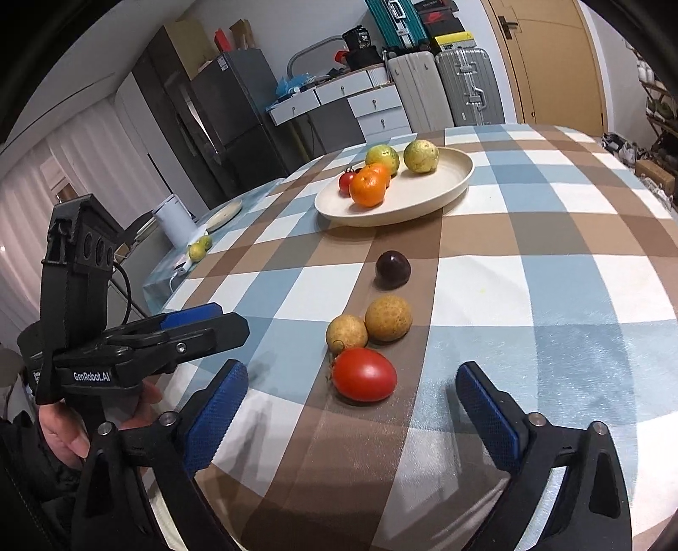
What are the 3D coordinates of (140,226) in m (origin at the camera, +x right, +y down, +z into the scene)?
(-1.519, -0.489, 1.379)

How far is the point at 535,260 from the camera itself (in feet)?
0.513

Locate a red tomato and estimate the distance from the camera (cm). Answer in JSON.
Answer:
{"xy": [365, 375], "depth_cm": 12.4}

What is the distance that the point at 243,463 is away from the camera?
0.130 meters

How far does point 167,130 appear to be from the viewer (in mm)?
1912

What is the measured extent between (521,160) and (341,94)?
1.674m

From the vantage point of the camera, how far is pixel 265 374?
179mm

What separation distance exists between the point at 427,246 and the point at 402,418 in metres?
0.143

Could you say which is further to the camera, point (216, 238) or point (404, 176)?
point (216, 238)

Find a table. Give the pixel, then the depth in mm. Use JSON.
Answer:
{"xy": [530, 237], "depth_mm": 173}

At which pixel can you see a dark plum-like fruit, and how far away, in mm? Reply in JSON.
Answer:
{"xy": [393, 268], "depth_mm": 182}

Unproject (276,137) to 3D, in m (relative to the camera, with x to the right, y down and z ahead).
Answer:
(-0.617, -1.298, 1.814)

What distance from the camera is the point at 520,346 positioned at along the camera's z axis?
4.83 inches

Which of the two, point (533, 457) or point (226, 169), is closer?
point (533, 457)

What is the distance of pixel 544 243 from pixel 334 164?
476 mm

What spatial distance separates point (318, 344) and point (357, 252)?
0.102 m

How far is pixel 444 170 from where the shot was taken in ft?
0.986

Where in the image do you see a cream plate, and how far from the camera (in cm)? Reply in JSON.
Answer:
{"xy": [423, 203], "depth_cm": 21.3}

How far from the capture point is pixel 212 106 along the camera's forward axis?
5.254 ft

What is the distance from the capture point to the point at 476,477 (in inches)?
3.40

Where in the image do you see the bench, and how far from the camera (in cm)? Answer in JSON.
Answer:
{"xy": [551, 271], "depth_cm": 14.5}

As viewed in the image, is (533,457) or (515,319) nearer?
(533,457)
